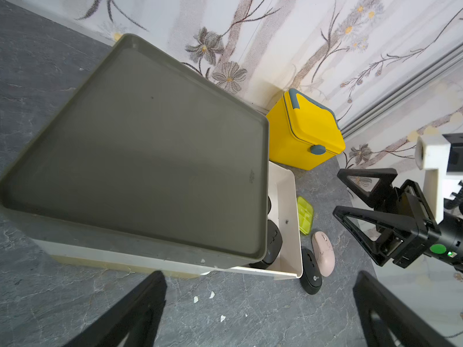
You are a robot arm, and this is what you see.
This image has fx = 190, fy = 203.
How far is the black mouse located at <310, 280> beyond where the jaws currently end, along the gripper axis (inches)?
Approx. 9.5 inches.
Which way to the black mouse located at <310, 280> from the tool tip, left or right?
Right.
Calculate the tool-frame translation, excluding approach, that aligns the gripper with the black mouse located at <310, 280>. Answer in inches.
Right 5.0 inches / down 13.3 inches.
